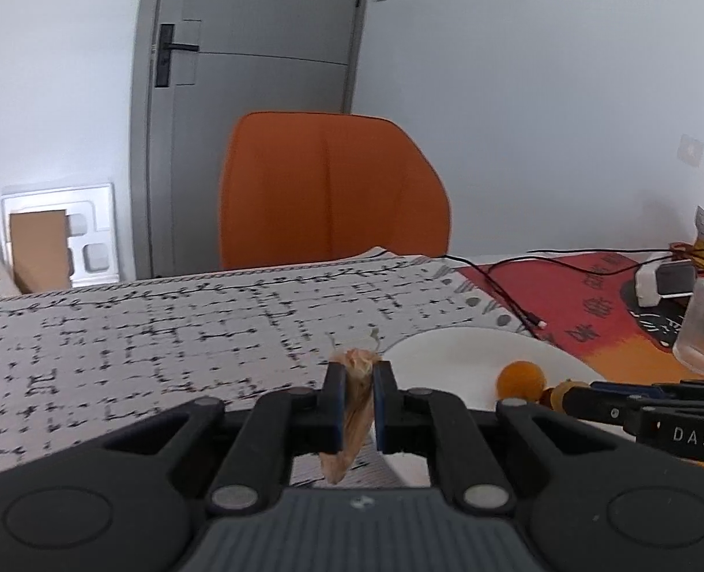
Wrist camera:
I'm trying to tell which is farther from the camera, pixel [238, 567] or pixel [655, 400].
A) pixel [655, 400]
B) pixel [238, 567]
A) pixel [655, 400]
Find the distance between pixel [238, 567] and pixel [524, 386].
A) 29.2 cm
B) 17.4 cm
A) 29.2 cm
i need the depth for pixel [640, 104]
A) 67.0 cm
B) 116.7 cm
A) 67.0 cm
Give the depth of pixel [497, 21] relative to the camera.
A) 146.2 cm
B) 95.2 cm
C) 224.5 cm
B) 95.2 cm
